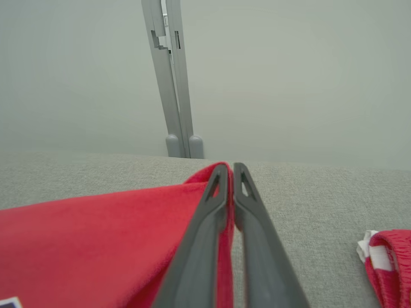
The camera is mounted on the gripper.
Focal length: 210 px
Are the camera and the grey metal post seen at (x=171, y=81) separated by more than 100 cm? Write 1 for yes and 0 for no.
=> 0
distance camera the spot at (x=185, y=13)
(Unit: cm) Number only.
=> 43.6
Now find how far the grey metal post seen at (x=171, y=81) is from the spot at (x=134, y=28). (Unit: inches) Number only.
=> 5.3
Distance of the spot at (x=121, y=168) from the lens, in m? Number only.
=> 0.315
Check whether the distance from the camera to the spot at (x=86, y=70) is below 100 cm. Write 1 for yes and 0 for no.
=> 1
